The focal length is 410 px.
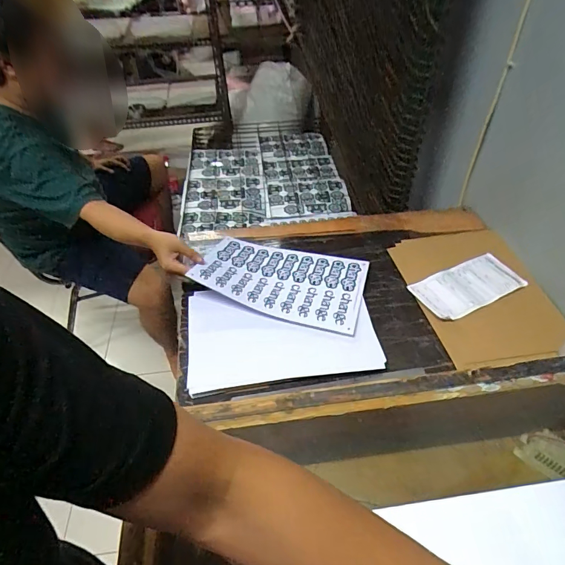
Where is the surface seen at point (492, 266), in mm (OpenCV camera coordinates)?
(444, -34, 860)

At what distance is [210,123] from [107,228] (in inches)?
59.22

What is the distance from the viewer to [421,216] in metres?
1.007

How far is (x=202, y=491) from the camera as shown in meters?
0.263

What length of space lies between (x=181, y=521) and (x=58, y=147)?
3.534 feet

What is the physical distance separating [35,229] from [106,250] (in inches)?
7.37

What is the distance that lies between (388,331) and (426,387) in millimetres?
271

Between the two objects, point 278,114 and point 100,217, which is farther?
point 278,114

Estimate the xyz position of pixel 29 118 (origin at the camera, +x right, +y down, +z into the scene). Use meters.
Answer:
(-0.622, -0.405, 1.001)

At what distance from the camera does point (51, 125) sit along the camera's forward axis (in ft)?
3.512

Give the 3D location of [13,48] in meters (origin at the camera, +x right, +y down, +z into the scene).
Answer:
(-0.588, -0.510, 0.887)

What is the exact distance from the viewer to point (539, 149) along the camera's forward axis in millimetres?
910

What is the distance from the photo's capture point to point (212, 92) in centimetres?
244.5

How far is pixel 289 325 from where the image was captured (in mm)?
753

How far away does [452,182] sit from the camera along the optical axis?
1.268 meters

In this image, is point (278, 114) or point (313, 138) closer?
point (313, 138)

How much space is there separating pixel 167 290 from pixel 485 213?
95.6cm

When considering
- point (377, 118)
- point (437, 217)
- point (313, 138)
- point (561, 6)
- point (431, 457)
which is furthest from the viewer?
point (313, 138)

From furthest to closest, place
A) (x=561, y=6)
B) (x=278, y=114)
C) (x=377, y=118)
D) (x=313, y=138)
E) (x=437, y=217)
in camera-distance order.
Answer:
1. (x=278, y=114)
2. (x=313, y=138)
3. (x=377, y=118)
4. (x=437, y=217)
5. (x=561, y=6)

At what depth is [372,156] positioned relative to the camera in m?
1.221

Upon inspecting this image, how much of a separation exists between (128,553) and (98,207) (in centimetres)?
71.0

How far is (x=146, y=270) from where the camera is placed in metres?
1.274

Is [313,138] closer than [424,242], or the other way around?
[424,242]
